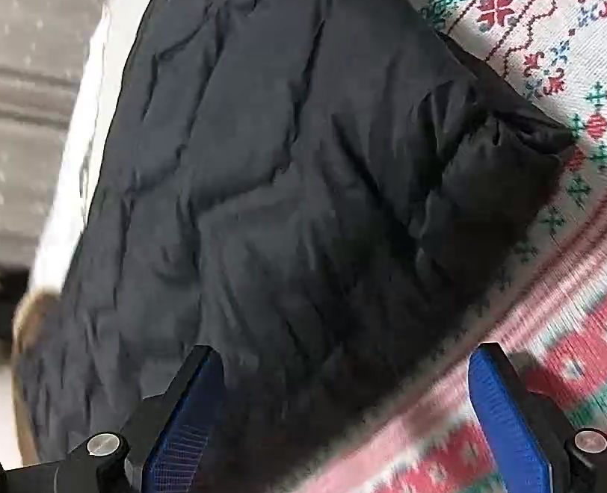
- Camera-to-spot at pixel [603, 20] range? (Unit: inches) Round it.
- 4 inches
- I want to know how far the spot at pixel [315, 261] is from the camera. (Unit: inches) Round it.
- 5 inches
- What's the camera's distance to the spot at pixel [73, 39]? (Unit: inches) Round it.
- 76 inches
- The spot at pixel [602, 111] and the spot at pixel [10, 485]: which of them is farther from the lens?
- The spot at pixel [602, 111]
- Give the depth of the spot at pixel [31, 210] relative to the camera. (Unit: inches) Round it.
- 81 inches
